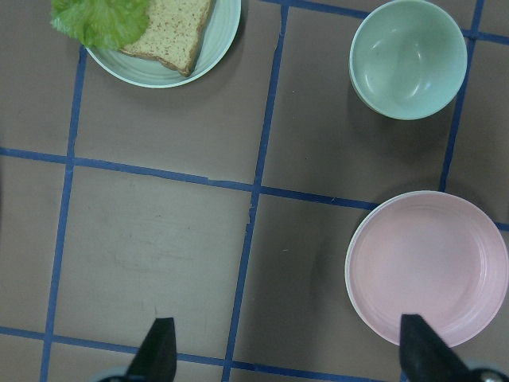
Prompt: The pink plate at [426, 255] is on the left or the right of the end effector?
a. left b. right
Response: b.

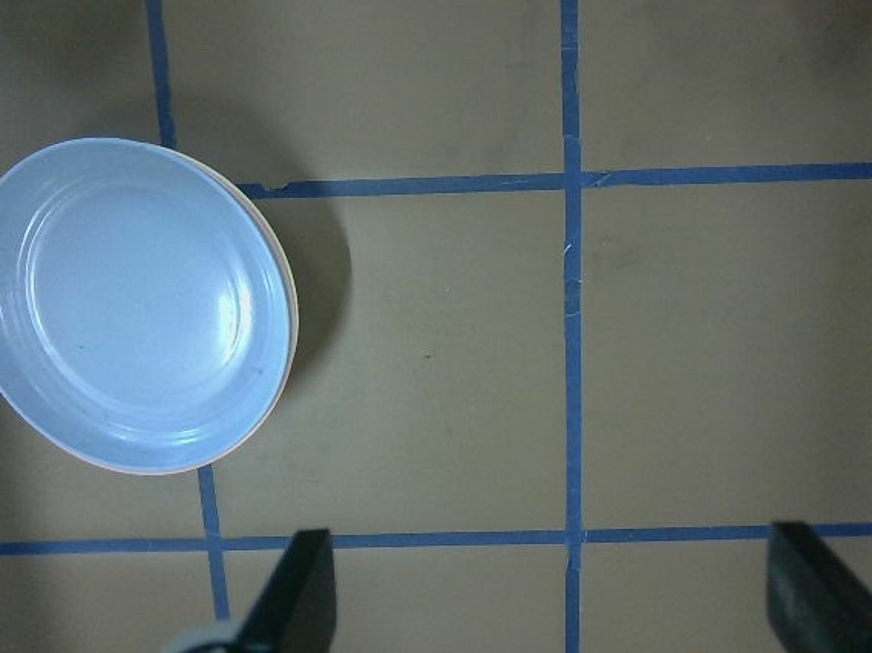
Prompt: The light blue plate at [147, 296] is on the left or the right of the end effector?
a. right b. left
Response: b.

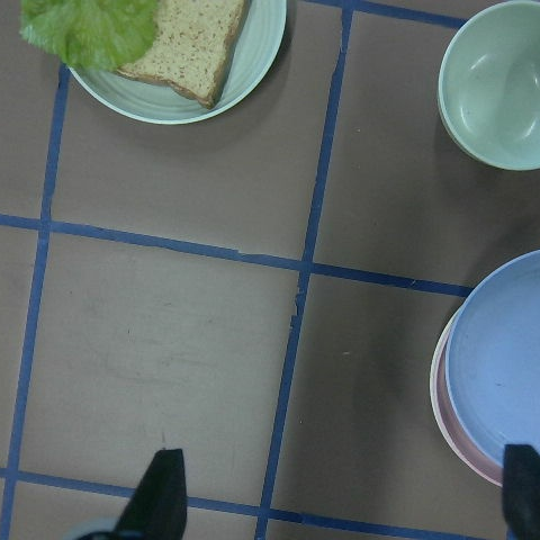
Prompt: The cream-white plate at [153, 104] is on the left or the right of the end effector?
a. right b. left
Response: b.

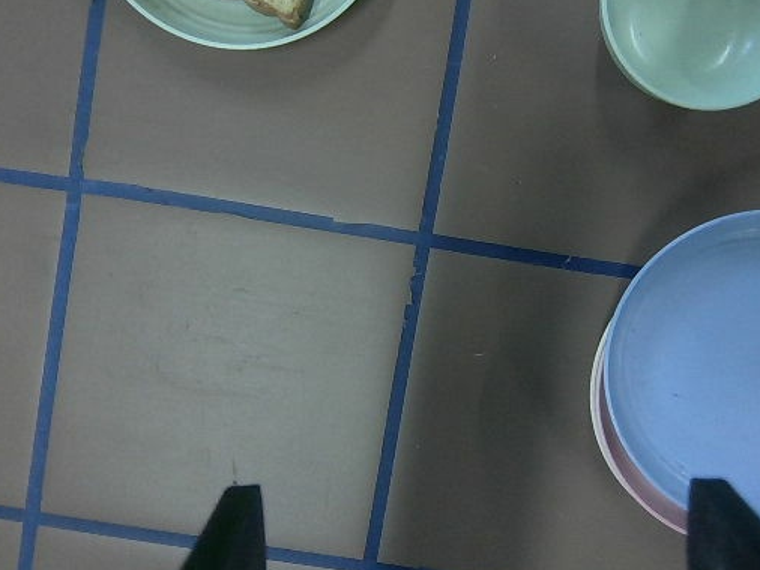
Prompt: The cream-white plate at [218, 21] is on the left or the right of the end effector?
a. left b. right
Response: a.

